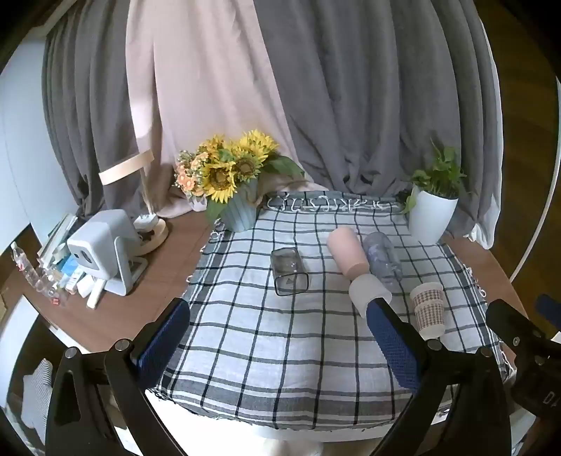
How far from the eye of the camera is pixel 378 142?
19.87 inches

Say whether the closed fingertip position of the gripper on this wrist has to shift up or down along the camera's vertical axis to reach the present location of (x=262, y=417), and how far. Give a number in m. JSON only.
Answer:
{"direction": "down", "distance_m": 0.228}

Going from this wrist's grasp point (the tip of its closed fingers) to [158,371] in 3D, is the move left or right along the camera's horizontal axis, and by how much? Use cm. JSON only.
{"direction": "left", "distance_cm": 4.9}

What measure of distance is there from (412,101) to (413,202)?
309mm

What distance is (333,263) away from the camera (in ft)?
1.60

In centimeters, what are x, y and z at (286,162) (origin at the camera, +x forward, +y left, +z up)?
(57.9, -2.4, 21.2)

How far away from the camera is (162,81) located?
1.488ft

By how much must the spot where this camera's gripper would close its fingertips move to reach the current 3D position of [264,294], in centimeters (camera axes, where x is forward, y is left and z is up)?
(30.2, 2.7, -8.0)

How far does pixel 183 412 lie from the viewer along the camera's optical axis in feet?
0.80

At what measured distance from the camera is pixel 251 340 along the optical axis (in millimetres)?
349

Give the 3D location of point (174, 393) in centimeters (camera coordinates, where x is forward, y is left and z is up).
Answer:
(25.9, 17.4, -25.9)

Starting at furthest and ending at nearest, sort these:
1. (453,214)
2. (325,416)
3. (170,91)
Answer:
(453,214) → (170,91) → (325,416)

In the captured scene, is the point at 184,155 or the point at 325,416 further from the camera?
the point at 184,155

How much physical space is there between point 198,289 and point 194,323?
0.09m

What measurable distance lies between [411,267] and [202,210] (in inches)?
27.59

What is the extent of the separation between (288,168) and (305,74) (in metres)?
0.27

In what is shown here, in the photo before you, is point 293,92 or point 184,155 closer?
point 184,155

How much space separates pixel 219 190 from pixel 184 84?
0.36 meters

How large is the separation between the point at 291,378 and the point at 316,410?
68 mm

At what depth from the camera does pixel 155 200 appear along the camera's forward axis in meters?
0.72

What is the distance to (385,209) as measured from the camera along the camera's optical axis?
643 millimetres

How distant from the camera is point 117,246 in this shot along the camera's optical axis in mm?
397

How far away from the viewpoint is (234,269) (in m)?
0.50

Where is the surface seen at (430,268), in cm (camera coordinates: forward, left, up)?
(43.2, -37.5, -7.6)

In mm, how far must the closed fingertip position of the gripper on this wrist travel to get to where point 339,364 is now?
258

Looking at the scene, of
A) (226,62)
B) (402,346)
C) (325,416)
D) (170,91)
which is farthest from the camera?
(170,91)

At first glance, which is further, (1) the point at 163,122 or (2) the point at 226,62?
(1) the point at 163,122
